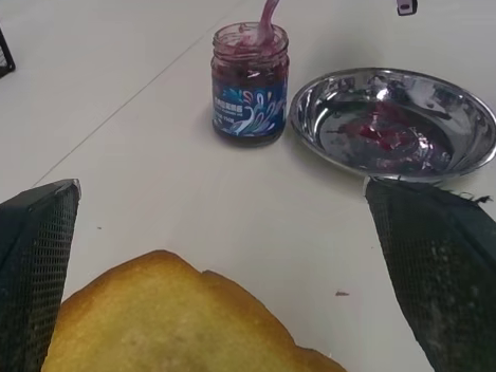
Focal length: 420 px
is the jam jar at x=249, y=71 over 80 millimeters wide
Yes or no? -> No
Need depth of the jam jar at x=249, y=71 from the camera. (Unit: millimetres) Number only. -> 279
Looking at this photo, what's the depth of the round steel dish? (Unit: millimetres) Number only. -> 315
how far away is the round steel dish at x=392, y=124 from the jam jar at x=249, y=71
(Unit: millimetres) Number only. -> 124
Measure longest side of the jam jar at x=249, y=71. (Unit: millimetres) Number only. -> 88
